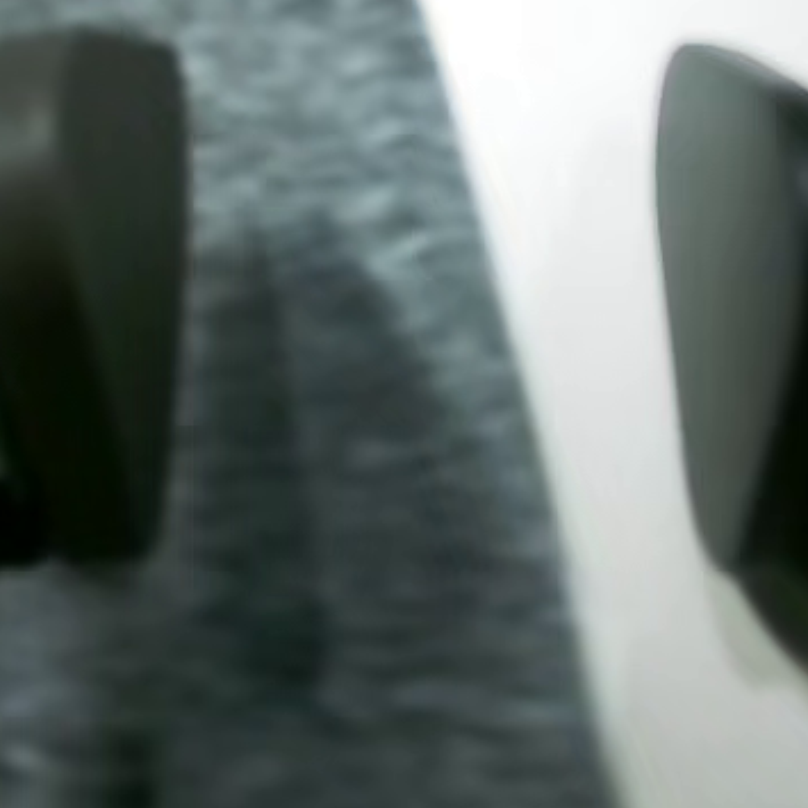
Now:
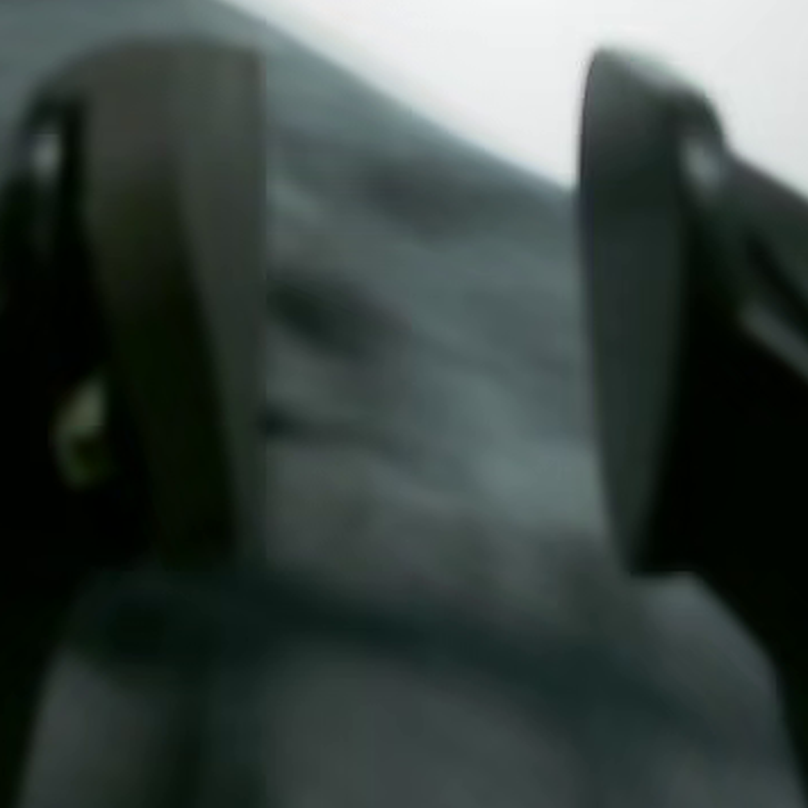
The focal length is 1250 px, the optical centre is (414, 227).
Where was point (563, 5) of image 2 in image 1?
out of view
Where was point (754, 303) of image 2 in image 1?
on the gripper
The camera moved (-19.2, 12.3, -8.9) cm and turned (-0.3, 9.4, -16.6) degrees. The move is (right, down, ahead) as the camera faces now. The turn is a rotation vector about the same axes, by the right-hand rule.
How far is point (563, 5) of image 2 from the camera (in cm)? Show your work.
Match in image 1: out of view, so can't triangulate
Estimated depth: about 18.9 cm
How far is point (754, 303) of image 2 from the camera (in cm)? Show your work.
Match in image 1: it moves with the camera, so can't triangulate
Estimated depth: about 8.1 cm
